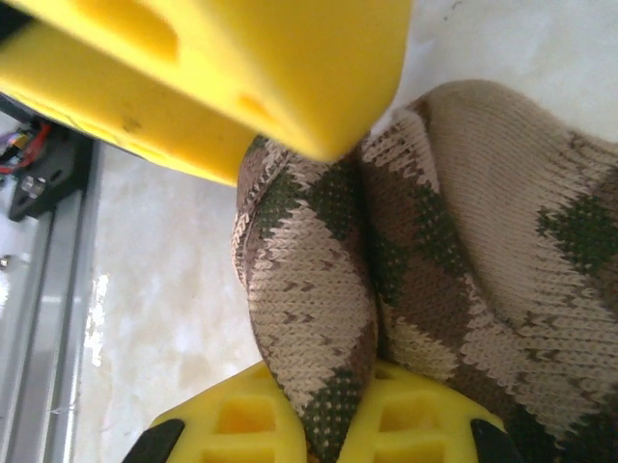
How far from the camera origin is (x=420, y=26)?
0.137m

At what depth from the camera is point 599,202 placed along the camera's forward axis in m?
0.076

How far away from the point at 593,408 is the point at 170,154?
0.320ft

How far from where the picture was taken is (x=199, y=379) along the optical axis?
0.128m

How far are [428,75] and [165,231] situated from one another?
0.123m

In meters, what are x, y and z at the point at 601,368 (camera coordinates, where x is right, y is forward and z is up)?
(0.053, 0.068, -0.024)

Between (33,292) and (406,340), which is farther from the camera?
(33,292)

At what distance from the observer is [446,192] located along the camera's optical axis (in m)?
0.081

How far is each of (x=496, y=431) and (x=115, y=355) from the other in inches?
5.75

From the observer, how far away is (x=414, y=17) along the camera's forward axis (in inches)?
5.50

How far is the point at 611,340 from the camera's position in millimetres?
69

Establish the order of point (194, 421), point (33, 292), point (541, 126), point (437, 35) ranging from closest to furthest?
point (194, 421) → point (541, 126) → point (437, 35) → point (33, 292)

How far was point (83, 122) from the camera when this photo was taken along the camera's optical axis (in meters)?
0.082

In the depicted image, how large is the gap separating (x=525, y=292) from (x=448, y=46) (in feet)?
0.299

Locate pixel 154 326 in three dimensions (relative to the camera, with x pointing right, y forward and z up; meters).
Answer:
(-0.061, 0.149, -0.036)

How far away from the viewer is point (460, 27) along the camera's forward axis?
12.7 centimetres

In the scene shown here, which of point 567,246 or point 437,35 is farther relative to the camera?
point 437,35

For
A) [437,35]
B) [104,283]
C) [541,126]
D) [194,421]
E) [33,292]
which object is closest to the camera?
[194,421]

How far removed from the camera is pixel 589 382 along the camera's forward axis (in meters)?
0.068

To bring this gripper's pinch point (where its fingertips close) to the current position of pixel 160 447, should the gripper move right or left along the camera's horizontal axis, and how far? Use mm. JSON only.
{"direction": "left", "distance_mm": 22}

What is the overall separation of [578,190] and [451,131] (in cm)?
2.9

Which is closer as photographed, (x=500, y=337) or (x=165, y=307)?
(x=500, y=337)

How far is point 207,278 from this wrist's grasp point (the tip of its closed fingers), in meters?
0.067

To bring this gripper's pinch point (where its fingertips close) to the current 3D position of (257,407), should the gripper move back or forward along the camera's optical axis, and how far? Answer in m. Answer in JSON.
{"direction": "back", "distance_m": 0.025}

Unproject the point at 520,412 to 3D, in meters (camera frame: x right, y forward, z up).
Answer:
(0.040, 0.071, -0.034)

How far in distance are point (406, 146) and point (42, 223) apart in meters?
0.248

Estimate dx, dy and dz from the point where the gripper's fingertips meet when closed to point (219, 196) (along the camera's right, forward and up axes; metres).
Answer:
(-0.038, 0.065, 0.052)
